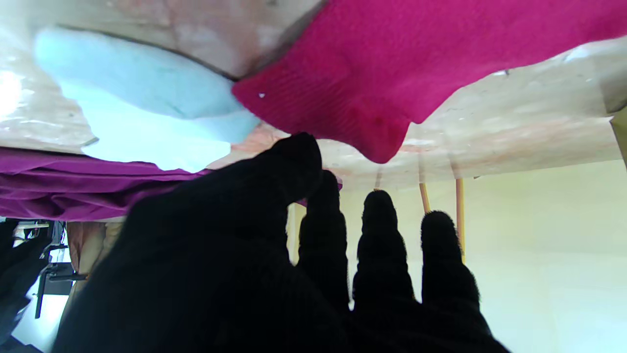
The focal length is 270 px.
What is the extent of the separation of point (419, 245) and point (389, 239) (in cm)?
43.2

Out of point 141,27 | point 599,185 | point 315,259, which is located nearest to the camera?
point 141,27

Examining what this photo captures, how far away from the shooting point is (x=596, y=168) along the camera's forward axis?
0.352m

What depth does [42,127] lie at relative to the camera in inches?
5.14

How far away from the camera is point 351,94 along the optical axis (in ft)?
0.364

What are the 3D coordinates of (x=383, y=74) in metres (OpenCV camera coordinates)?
(0.025, -0.037, 0.100)

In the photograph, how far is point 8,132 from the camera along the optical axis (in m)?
0.134

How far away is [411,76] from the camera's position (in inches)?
4.03

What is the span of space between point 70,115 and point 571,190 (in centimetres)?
53.6

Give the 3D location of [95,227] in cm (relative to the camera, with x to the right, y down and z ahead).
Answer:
(-77.6, 19.4, 93.3)

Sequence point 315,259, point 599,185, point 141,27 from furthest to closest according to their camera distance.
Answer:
point 599,185 > point 315,259 > point 141,27

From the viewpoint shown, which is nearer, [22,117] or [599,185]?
[22,117]

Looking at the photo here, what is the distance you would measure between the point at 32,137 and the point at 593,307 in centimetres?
60.8

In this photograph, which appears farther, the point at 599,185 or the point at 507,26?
the point at 599,185

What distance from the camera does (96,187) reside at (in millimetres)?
258

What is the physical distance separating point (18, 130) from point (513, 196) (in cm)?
53.9

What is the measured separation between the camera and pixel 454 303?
10.2cm

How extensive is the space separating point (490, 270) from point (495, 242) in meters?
0.047

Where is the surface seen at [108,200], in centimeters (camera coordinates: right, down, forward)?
(-22.9, 3.1, 29.2)

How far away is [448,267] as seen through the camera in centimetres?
11.3

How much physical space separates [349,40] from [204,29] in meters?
0.043

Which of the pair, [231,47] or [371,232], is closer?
[231,47]

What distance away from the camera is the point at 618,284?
342 mm
